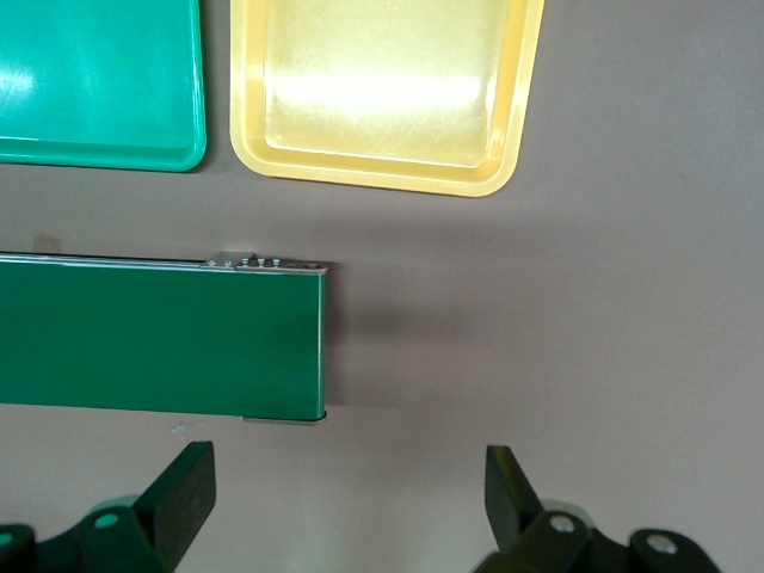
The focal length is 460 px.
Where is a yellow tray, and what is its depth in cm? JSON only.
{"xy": [396, 94], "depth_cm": 43.5}
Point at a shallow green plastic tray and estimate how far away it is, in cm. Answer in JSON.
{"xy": [102, 90], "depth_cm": 44.0}
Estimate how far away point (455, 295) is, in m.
0.49
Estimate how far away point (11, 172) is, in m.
0.47
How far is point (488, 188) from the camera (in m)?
0.43
